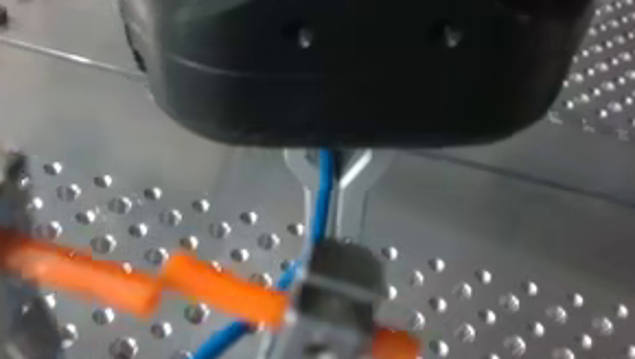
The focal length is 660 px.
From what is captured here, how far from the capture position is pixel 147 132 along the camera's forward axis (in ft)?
0.94

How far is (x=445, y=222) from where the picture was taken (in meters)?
0.30

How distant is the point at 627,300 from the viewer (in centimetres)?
29.0

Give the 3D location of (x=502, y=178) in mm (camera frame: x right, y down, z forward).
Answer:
(89, 0, 327)

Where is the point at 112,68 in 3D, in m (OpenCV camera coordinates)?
(-0.096, -0.052, 0.310)

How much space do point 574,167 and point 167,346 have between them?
22.9 centimetres

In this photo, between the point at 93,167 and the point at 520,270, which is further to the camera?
the point at 520,270

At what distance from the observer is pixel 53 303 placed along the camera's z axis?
0.22m

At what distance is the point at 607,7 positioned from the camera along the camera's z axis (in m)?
0.49

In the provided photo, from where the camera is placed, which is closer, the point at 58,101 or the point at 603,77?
the point at 58,101

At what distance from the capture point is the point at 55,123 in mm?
277

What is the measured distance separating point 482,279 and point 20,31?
240 millimetres

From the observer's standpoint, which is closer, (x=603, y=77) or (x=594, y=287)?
(x=594, y=287)

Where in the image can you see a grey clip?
(336, 294)

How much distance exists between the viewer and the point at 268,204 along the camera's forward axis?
27.6cm

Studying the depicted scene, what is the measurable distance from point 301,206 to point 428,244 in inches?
2.20

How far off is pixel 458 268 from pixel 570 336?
49 mm

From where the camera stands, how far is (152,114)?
0.29 m
